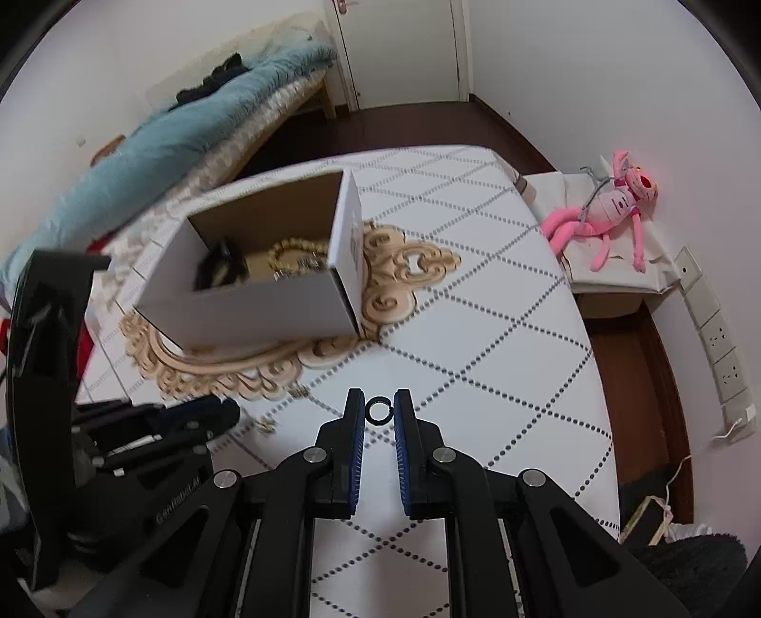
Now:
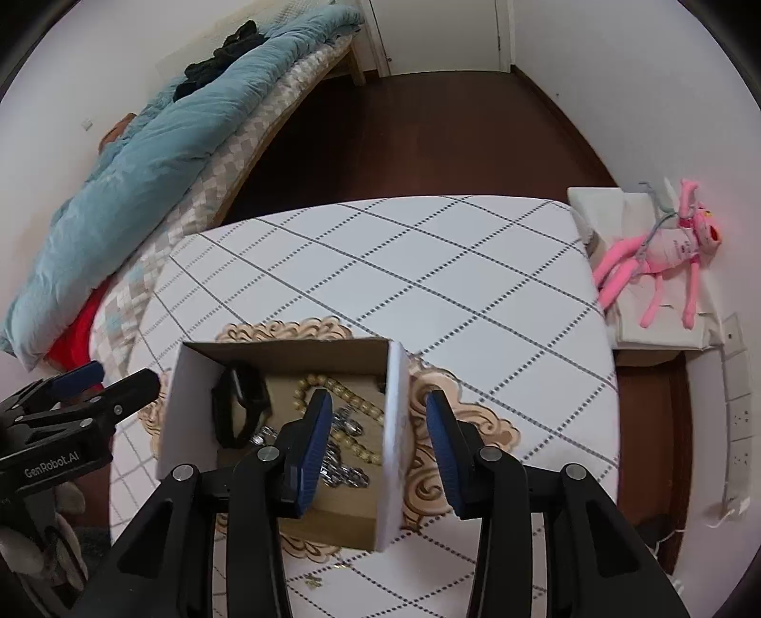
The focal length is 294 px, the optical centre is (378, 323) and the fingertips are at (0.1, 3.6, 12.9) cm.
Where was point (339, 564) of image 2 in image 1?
[298, 395]
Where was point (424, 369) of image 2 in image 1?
[376, 228]
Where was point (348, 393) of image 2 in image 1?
[313, 245]
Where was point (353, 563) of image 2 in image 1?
[312, 389]
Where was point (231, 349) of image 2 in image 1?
[220, 221]
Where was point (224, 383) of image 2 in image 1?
[210, 258]
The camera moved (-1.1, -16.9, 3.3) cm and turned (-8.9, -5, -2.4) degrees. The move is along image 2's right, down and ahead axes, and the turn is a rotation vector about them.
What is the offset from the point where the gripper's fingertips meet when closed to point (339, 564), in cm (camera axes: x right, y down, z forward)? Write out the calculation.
In image 1: (298, 395)
Lens distortion: too large to triangulate
Depth by eye: about 16.9 cm
Right of the camera: about -2.9 cm
Down from the camera: about 18.7 cm
From the fingertips = (right, down, depth) - fingertips = (-2.9, 18.7, 16.9) - (0.1, 3.6, 12.9) = (-3.0, 15.1, 4.0) cm
Between the fingers? no
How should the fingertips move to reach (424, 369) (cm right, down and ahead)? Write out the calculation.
In image 1: (376, 228)
Lens distortion: small
With the camera's turn undone = (376, 228) rotated by (8.9, 5, 2.4) degrees = (408, 174)
Disparity in y = 174 - 369 = -195 px
Pixels from centre = 174 - 323 = -149 px
Depth = (focal length * move down - pixels from centre * move ahead) / disparity = (294 * (-16.9) - (-149) * 3.3) / (-195) = (-4968.6 - (-491.7)) / (-195) = -4476.9 / (-195) = 23.0 cm
Right of the camera = (x - centre x) * depth / focal length = (424 - 378) * 23.0 / 294 = 3.6 cm
Down from the camera = (y - centre y) * depth / focal length = (369 - 323) * 23.0 / 294 = 3.6 cm
From the fingertips = (right, down, depth) - fingertips = (3.6, 3.6, 23.0) - (0.1, 3.6, 12.9) = (3.5, 0.0, 10.1) cm
Between the fingers? no
